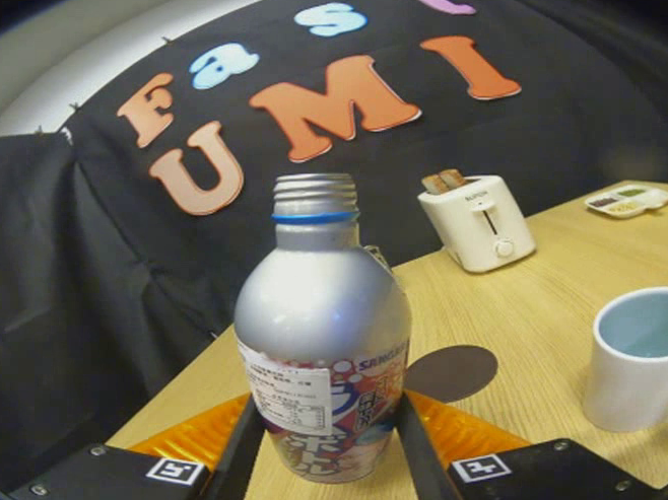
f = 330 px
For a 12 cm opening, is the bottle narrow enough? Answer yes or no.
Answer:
yes
